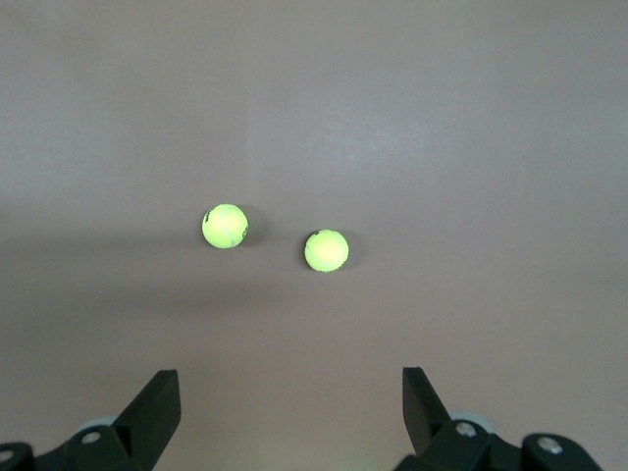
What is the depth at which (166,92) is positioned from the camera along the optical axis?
1.885 feet

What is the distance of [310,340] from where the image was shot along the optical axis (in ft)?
2.12

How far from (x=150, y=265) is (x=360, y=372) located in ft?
1.30

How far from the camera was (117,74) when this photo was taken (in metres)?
0.57

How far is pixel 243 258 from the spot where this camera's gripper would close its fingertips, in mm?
469

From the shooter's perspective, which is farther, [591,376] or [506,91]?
[591,376]

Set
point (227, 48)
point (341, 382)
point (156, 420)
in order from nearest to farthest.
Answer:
point (156, 420)
point (227, 48)
point (341, 382)

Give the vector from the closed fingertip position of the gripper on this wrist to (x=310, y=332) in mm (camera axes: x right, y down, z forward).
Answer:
(1, 101, 480)

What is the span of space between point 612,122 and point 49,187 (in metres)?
0.90

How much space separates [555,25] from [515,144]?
0.19 m

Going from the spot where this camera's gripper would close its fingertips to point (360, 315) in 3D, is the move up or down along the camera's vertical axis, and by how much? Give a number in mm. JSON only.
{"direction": "down", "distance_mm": 73}

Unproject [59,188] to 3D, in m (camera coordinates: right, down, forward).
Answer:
(-0.402, -0.075, 0.588)

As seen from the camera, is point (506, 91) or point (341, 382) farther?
point (341, 382)

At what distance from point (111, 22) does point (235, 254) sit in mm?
392

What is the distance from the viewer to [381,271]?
0.63m

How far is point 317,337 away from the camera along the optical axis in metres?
0.65

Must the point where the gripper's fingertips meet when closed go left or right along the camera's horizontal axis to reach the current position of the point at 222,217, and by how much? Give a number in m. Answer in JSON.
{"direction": "left", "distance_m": 0.125}

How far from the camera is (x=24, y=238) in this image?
1.955ft

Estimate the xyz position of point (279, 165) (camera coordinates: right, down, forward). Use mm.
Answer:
(-59, -113, 599)

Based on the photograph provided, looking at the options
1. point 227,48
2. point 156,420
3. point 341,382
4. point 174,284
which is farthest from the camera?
point 341,382

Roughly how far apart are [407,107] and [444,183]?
0.441 ft

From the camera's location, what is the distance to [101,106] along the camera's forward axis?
0.57 meters

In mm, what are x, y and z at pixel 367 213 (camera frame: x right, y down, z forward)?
(83, -38, 617)

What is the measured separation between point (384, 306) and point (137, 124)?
19.28 inches

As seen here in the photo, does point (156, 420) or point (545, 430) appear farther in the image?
point (545, 430)

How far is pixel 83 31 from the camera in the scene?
0.56m

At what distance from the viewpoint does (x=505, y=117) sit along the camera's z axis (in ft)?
1.98
